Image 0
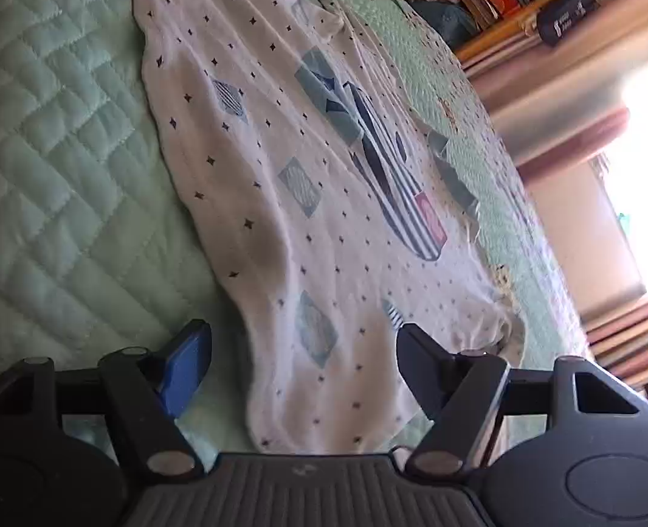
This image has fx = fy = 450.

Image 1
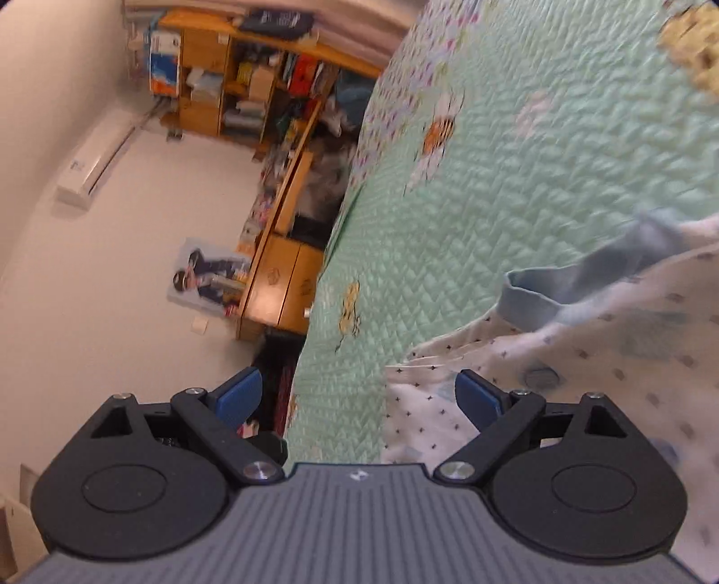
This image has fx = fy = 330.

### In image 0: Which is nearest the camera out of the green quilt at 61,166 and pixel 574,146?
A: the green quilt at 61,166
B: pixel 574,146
A: the green quilt at 61,166

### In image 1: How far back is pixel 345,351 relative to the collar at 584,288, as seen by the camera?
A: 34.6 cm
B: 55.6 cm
A: 34.6 cm

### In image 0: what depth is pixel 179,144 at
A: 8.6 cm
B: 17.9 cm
B: 17.9 cm

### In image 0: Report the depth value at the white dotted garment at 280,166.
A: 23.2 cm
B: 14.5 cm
A: 23.2 cm

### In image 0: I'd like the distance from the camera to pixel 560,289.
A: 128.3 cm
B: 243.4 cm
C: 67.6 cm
A: 128.3 cm

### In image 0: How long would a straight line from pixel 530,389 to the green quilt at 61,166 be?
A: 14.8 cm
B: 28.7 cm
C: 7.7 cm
A: 14.8 cm

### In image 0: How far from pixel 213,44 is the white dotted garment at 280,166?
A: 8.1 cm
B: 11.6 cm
A: 8.1 cm

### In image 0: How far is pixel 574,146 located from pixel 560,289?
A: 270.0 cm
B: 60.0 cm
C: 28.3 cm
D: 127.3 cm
D: 127.3 cm

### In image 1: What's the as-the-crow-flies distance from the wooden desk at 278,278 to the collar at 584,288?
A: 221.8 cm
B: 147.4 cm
B: 147.4 cm

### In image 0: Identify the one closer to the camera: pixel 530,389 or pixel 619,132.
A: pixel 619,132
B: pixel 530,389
B: pixel 530,389

